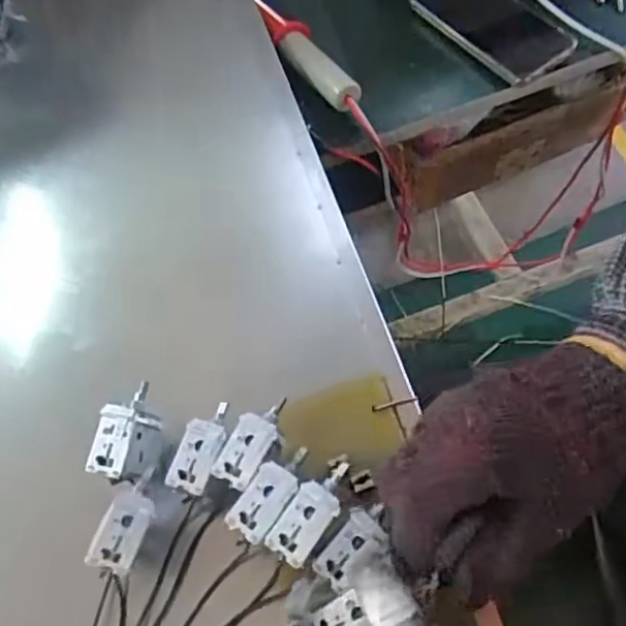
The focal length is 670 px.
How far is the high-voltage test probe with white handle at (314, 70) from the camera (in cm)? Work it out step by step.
Opposite edges: (287, 31), (357, 101)
Real size ~ 9.3 cm
Size in pixels = sqrt((357 - 287)**2 + (101 - 31)**2) = 99 px
Depth = focal length * real size / size in pixels = 670 * 9.3 / 99 = 62.9 cm
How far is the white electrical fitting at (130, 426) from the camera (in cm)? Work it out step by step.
Opposite edges: (142, 382), (142, 477)
Real size ~ 5.6 cm
Size in pixels = 477 - 382 = 95 px
Depth = focal length * real size / size in pixels = 670 * 5.6 / 95 = 39.5 cm
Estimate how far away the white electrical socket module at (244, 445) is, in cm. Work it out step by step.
Opposite edges: (284, 398), (235, 489)
Real size ~ 5.9 cm
Size in pixels = sqrt((284 - 235)**2 + (489 - 398)**2) = 103 px
Depth = focal length * real size / size in pixels = 670 * 5.9 / 103 = 38.4 cm
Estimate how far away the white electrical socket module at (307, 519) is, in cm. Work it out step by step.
Opposite edges: (332, 481), (279, 558)
Real size ~ 4.9 cm
Size in pixels = sqrt((332 - 279)**2 + (558 - 481)**2) = 93 px
Depth = focal length * real size / size in pixels = 670 * 4.9 / 93 = 35.3 cm
